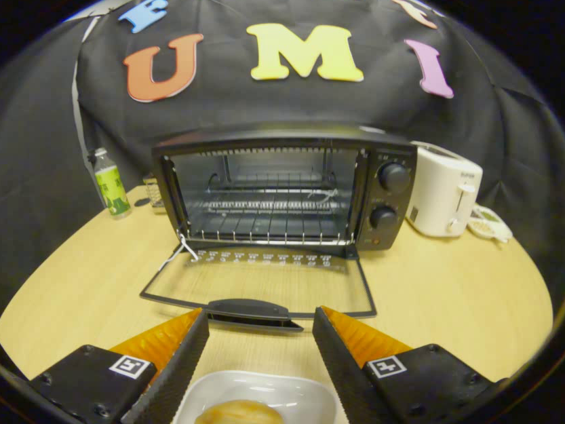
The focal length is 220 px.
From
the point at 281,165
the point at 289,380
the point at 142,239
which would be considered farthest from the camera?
the point at 281,165

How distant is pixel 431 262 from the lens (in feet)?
0.958

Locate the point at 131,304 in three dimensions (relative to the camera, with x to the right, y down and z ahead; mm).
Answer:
(-205, 142, 218)

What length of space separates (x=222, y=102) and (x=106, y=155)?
38.0 centimetres

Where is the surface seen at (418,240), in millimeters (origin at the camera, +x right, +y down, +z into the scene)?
(258, 55, 348)

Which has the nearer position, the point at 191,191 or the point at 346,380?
the point at 346,380

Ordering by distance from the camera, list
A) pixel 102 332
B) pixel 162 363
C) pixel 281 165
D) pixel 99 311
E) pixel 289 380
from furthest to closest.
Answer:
pixel 281 165 > pixel 99 311 > pixel 102 332 > pixel 289 380 > pixel 162 363

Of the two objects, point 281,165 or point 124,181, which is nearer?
point 281,165

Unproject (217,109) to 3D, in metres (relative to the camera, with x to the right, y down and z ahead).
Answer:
(-0.189, -0.364, 0.576)

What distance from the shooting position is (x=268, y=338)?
195 millimetres

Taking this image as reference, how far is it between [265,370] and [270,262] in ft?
0.576

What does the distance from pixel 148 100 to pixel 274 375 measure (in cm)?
84.3

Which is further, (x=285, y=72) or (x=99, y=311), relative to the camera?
(x=285, y=72)

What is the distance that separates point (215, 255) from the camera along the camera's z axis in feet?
1.053

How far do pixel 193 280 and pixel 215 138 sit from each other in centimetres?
21.9

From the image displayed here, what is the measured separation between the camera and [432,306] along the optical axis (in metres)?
0.214

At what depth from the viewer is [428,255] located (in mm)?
309

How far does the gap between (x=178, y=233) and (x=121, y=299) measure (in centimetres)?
15.0

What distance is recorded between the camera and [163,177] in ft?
0.854

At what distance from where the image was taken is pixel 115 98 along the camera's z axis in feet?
1.613

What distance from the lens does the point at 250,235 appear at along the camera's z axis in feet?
1.018

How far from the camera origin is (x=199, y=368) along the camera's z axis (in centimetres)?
15.2

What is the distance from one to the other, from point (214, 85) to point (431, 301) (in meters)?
0.783
